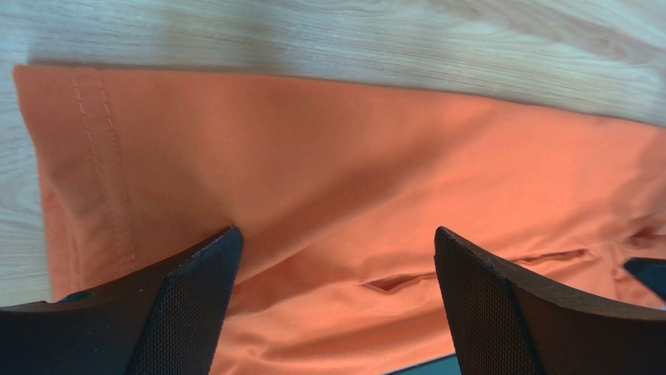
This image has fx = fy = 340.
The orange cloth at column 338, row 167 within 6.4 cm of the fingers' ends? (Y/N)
Y
